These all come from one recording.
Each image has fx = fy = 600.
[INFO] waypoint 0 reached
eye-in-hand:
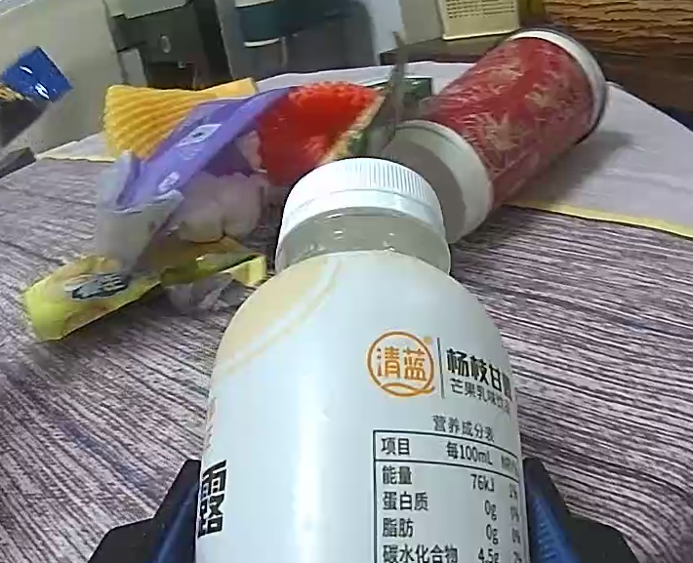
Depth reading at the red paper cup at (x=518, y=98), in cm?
I'd say 30.9 cm.
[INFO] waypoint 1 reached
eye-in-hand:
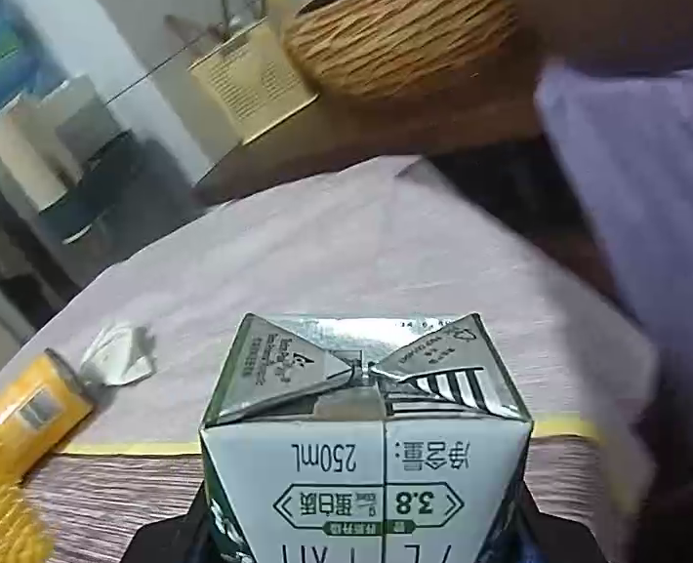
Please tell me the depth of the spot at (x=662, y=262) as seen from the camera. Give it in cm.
Its depth is about 50.2 cm.
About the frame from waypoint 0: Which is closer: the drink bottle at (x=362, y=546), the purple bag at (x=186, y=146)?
The drink bottle, it seems.
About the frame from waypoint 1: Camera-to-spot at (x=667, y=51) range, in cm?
It's about 40.2 cm away.
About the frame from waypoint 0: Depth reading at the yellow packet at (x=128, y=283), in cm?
The depth is 28.9 cm.
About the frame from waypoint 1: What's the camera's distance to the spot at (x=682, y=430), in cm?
Roughly 57.0 cm from the viewpoint.
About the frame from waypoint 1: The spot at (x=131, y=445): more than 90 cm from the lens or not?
No.
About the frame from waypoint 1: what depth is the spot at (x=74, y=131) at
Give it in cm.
Depth: 91.8 cm.
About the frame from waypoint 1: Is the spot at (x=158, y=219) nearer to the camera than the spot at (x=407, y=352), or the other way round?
The spot at (x=407, y=352) is closer.
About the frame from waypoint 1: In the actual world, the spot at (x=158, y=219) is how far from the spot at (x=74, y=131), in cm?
Just about 21.6 cm.
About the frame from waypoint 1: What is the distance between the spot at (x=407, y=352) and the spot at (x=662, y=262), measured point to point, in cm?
Roughly 49.4 cm in a straight line.
